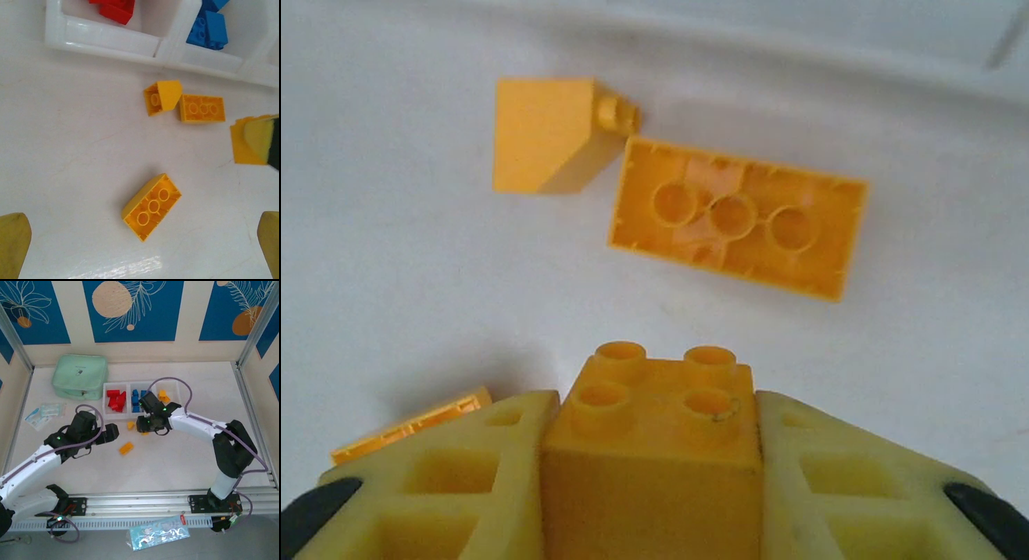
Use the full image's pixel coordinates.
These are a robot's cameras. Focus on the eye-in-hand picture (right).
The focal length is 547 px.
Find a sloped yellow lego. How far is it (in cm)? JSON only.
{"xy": [549, 134], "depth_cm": 14.7}
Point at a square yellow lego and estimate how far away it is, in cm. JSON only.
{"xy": [659, 415], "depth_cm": 7.8}
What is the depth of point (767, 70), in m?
0.16
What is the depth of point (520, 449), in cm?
7.1
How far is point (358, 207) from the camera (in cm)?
20.3
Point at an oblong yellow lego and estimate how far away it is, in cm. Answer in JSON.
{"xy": [736, 218], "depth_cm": 14.6}
